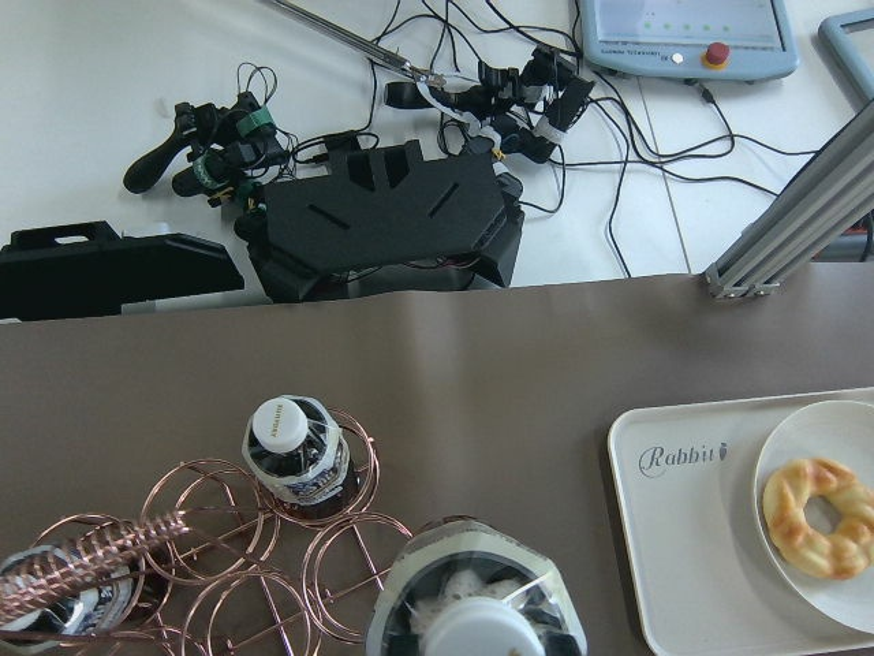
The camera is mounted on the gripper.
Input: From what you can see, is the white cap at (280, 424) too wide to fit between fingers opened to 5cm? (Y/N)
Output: N
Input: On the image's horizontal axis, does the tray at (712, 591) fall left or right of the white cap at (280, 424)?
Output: right
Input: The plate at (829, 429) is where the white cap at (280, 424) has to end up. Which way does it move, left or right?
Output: right
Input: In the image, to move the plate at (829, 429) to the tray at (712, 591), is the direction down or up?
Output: down
